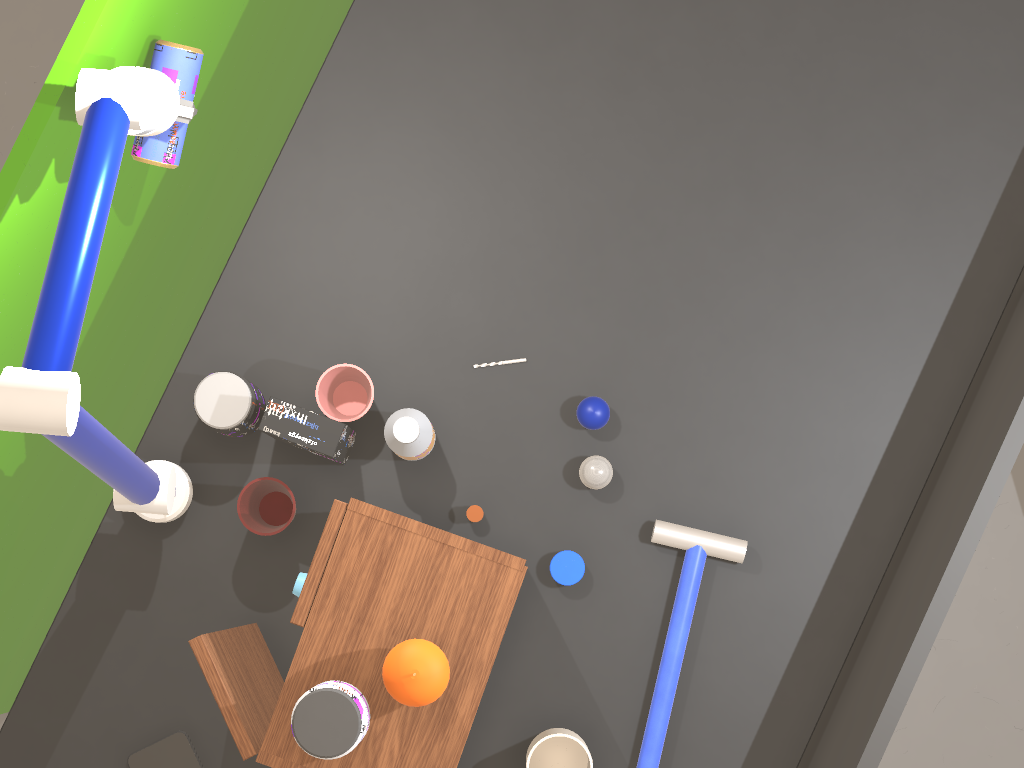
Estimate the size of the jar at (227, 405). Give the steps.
Actual size ≈ 6.9 cm
Endpoints: (215, 431), (242, 376)
Size in pixels = √((242 - 215)² + (431 - 376)²) = 61 px
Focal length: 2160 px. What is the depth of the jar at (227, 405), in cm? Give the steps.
Depth = focal length · actual size / size in pixels = 2160 · 6.9 / 61 = 244.3 cm
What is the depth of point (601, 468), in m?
2.524
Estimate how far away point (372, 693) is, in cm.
208.7
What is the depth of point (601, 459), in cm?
253.2
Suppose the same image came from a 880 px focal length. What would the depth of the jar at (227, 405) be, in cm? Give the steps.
Depth = focal length · actual size / size in pixels = 880 · 6.9 / 61 = 99.5 cm
